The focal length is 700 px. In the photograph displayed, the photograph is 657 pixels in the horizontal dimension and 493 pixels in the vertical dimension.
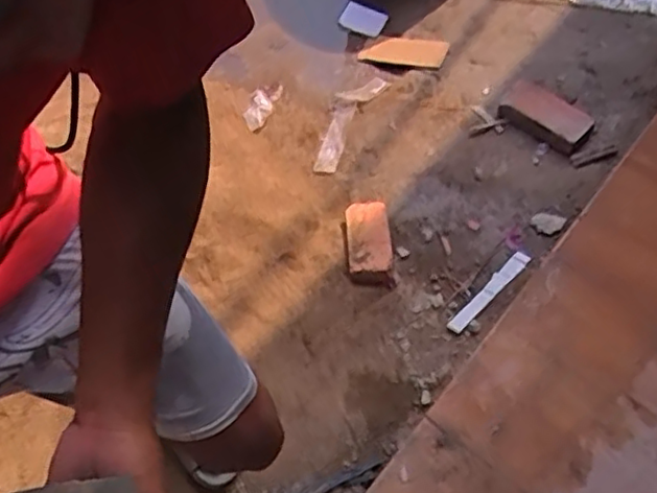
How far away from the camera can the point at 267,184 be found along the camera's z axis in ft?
4.34

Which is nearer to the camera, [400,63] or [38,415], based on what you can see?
[38,415]

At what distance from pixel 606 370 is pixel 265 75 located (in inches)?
36.74

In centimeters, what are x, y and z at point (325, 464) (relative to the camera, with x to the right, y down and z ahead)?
(-0.5, 33.0, 105.8)

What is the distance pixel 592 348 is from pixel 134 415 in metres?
0.85

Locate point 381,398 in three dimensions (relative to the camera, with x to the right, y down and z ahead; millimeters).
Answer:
(85, 243, 1118)

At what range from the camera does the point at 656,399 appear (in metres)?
1.08

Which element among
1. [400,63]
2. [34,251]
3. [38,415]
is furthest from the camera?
[400,63]

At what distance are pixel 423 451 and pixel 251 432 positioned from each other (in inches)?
18.43

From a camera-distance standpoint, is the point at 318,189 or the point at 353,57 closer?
the point at 318,189

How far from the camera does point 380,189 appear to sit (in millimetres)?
1346

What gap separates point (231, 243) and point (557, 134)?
649 millimetres

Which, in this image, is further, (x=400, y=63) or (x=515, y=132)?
(x=400, y=63)

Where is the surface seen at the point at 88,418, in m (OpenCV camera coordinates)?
(-0.156, 0.112, 0.454)

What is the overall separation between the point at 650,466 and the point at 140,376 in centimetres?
87.9

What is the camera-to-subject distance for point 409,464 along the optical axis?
1.03 meters

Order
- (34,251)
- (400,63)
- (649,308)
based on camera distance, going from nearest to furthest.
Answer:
(34,251) → (649,308) → (400,63)

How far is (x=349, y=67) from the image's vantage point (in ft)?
5.14

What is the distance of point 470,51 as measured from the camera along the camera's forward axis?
155.0 centimetres

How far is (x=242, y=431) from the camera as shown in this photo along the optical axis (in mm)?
658

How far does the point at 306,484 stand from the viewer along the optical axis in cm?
103.9

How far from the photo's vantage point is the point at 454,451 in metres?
1.05

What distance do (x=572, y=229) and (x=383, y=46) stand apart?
628mm
